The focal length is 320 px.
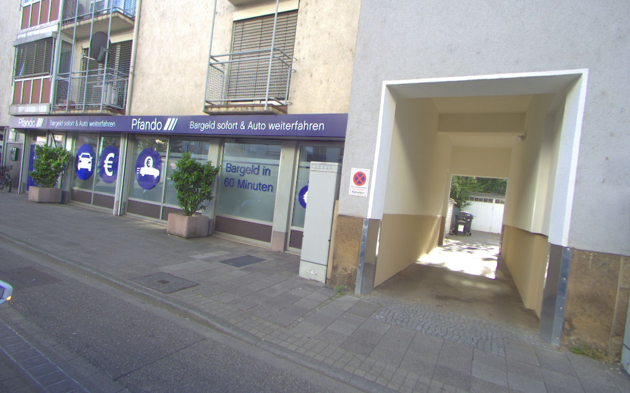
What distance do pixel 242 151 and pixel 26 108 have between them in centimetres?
904

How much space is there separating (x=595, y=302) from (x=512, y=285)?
3.70 m

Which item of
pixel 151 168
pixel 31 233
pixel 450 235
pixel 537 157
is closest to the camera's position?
pixel 537 157

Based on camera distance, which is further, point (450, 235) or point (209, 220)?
point (450, 235)

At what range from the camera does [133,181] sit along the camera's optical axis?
10057mm

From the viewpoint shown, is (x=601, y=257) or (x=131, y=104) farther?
(x=131, y=104)

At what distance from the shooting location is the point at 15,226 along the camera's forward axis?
23.1 ft

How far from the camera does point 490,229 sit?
26589mm

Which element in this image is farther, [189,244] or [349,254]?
[189,244]

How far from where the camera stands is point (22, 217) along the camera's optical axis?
803 centimetres

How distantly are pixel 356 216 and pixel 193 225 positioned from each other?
170 inches

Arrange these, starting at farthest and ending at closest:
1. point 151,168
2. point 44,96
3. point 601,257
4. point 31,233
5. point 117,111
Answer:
point 44,96
point 117,111
point 151,168
point 31,233
point 601,257

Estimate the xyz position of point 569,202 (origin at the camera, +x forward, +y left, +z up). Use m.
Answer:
(3.77, -2.94, 0.04)

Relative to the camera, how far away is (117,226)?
829cm

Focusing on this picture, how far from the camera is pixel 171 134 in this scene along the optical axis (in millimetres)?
8287

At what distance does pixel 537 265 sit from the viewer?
5285mm

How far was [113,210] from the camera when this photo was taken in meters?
9.93

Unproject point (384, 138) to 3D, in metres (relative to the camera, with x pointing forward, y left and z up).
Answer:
(4.91, -1.03, 0.97)

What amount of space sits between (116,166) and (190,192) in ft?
14.2

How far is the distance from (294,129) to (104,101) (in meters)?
6.83

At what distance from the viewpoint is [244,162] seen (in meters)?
8.47

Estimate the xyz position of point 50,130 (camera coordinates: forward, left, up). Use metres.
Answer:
(11.11, 9.14, 2.48)

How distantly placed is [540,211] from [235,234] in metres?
6.26
